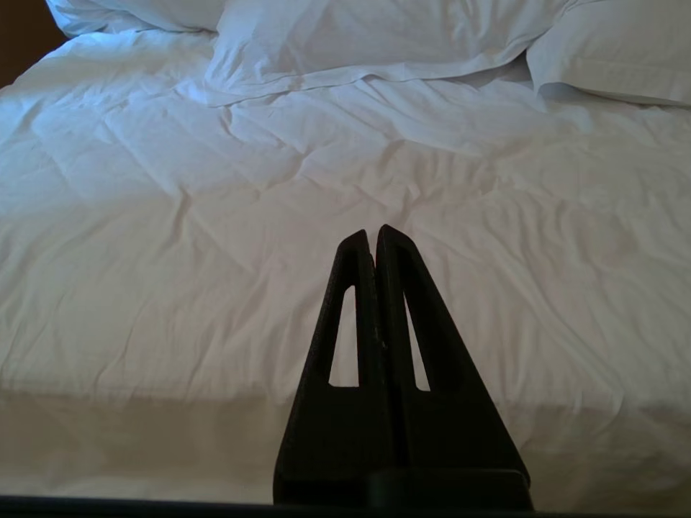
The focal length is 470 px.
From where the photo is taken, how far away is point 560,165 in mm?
710

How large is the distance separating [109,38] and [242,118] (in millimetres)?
580

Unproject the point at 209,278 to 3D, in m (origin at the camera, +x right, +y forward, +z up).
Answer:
(-0.163, 0.544, -0.022)

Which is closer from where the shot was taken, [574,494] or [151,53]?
[574,494]

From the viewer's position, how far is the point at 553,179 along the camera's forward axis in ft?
2.242

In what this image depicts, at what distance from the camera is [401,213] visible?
2.066 ft

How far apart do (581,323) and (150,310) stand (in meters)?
0.472

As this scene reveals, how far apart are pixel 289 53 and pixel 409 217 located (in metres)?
0.487

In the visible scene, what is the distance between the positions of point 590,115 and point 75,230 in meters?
0.842

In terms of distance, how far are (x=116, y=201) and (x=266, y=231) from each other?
234mm

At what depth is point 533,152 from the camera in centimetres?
73.6

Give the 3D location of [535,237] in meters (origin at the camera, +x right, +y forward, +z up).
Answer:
(0.240, 0.592, 0.028)

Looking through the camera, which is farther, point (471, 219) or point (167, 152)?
point (167, 152)

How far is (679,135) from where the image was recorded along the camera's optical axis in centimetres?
76.5

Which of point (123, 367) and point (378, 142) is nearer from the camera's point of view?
point (123, 367)

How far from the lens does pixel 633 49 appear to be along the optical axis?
0.791m

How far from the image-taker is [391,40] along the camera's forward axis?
0.902 meters

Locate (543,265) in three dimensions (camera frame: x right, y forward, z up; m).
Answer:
(0.234, 0.553, -0.007)

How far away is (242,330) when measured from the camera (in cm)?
49.5

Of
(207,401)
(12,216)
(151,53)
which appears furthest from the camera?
(151,53)

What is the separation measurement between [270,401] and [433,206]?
1.116 feet

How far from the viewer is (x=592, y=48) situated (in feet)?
2.587

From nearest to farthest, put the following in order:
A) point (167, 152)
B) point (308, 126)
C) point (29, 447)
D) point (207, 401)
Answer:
point (207, 401)
point (29, 447)
point (167, 152)
point (308, 126)
